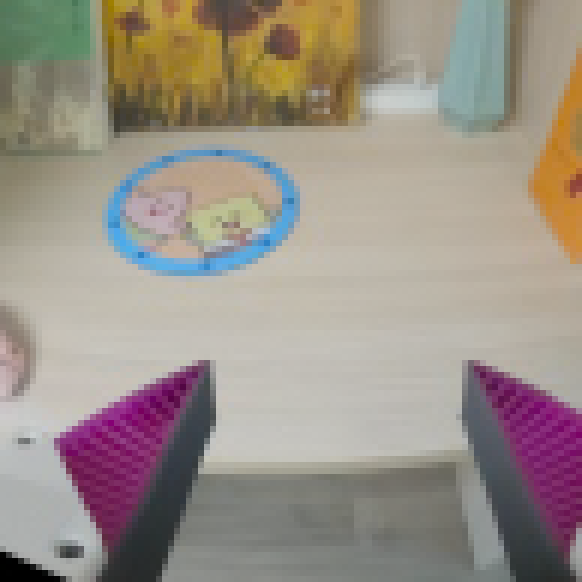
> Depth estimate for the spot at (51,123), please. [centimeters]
62.8 centimeters
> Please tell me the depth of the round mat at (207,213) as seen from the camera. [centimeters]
56.7 centimeters
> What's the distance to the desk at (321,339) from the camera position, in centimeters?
45.6 centimeters
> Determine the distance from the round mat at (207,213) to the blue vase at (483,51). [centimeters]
38.7 centimeters
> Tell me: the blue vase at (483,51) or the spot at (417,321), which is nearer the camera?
the spot at (417,321)
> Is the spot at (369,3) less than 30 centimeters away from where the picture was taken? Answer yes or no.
no
